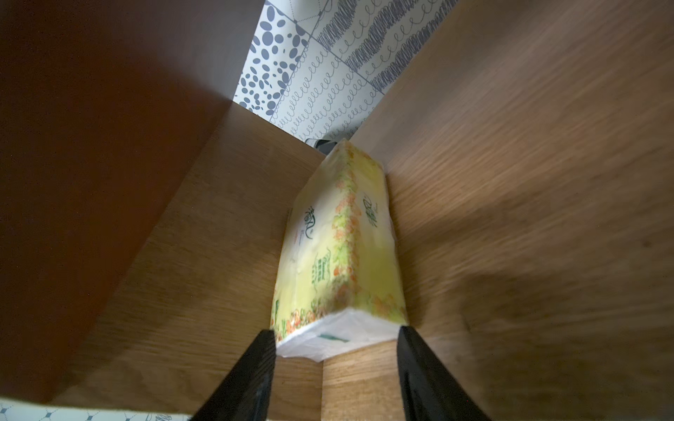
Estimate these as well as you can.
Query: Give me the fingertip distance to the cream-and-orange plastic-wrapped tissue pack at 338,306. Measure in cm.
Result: The fingertips are 1.4 cm from the cream-and-orange plastic-wrapped tissue pack at 338,306.
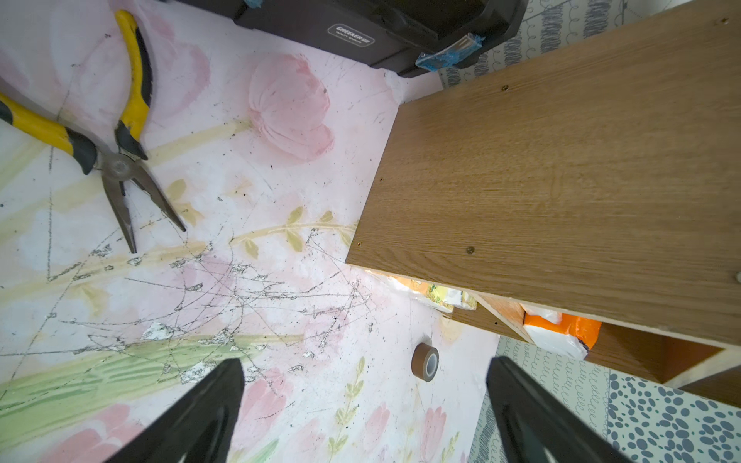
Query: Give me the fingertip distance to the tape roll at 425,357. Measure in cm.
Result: The fingertips are 42.5 cm from the tape roll at 425,357.
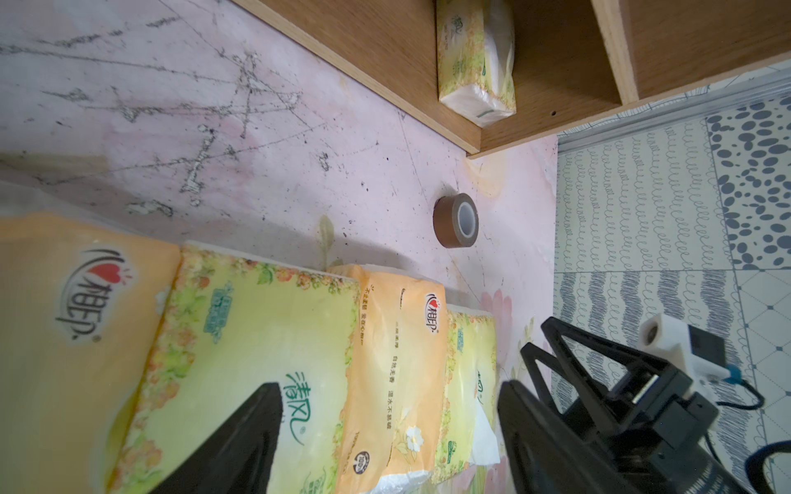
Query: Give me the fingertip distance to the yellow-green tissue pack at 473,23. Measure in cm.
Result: The fingertips are 31.3 cm from the yellow-green tissue pack at 473,23.
